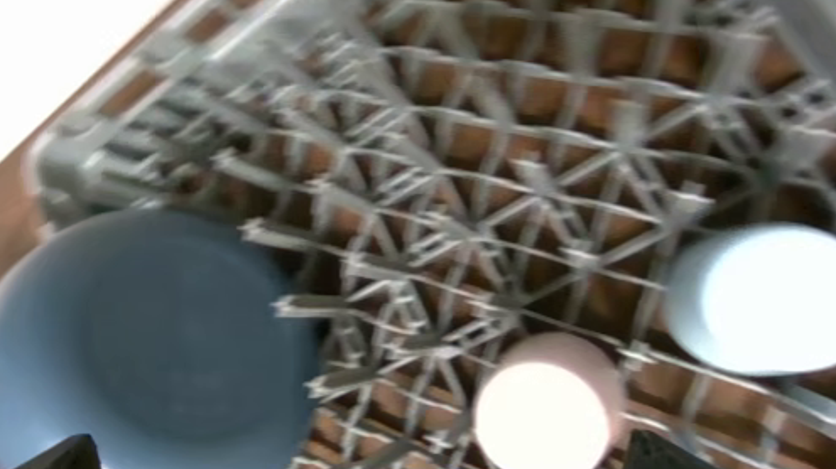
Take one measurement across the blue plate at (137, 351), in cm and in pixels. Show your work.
Physical size ≈ 17.8 cm
Edge pixels: (2, 280), (292, 457)
Size in pixels = sqrt((292 - 2)^2 + (457 - 280)^2) = 340 px
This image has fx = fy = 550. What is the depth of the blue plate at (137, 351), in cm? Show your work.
Distance = focal length * physical size / size in pixels = 550 * 17.8 / 340 = 28.8 cm
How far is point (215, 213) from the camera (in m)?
0.44
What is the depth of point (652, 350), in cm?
31.2
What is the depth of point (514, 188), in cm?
34.7
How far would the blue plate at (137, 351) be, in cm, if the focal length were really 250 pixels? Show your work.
Distance = focal length * physical size / size in pixels = 250 * 17.8 / 340 = 13.1 cm
